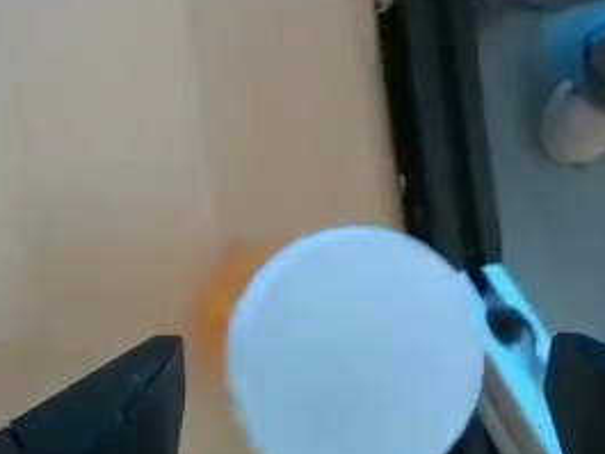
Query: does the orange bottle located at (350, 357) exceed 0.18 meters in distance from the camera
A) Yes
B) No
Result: B)
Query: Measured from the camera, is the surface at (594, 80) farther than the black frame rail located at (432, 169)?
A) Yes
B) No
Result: A)
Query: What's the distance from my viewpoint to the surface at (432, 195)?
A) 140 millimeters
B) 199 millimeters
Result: B)
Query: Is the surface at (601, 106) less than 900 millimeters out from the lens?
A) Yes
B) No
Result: B)
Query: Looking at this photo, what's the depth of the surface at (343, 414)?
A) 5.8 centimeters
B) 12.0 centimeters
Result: B)
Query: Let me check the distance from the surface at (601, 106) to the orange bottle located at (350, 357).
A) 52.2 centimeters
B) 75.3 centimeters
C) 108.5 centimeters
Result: C)
